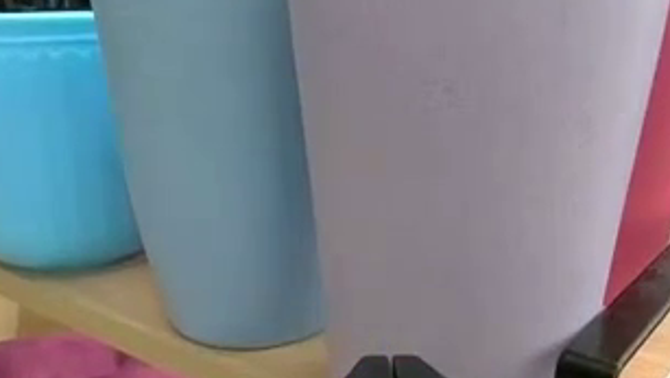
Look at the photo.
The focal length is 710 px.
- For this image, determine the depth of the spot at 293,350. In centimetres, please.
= 20
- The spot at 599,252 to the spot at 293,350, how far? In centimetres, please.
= 10
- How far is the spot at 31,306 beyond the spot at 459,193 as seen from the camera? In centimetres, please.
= 12
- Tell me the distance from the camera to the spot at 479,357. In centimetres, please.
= 14
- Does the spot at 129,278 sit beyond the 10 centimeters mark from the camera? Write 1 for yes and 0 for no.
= 1
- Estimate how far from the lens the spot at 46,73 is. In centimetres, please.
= 24
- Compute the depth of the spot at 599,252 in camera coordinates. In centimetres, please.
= 14
